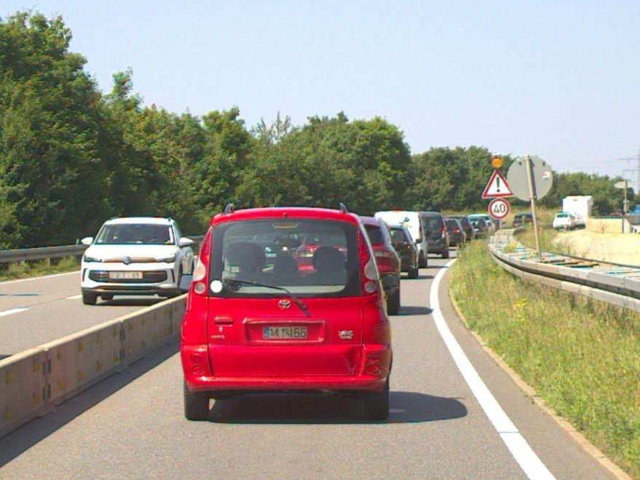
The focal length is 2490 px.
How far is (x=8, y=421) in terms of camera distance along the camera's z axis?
55.2ft

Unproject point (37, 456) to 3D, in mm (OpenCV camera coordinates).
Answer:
(-1862, 1415, 16390)

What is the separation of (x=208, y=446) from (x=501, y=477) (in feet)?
9.15

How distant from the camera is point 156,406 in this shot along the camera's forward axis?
20721mm

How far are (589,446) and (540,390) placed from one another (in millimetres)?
5531

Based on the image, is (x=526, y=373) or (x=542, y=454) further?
(x=526, y=373)

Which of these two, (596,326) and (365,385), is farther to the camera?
(596,326)

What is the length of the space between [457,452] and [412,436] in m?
1.62

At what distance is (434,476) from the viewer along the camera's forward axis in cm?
1527

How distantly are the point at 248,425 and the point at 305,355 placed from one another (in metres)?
0.78

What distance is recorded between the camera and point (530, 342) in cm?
2736

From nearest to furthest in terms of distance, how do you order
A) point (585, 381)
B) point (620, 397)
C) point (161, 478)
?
1. point (161, 478)
2. point (620, 397)
3. point (585, 381)

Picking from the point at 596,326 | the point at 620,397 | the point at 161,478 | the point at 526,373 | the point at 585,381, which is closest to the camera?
the point at 161,478

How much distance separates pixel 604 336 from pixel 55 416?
827 centimetres

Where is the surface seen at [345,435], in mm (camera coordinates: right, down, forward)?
(189, 1427, 18342)

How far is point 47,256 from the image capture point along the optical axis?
2801 inches

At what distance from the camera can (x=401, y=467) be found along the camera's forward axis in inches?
617

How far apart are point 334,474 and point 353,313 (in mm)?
3558

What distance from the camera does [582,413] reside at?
19171 millimetres

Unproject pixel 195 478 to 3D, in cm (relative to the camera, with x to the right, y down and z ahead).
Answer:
(-75, 143, 1500)

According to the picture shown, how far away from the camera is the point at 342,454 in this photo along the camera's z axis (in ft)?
54.5

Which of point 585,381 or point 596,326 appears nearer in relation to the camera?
point 585,381

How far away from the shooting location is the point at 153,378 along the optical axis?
24.4 m
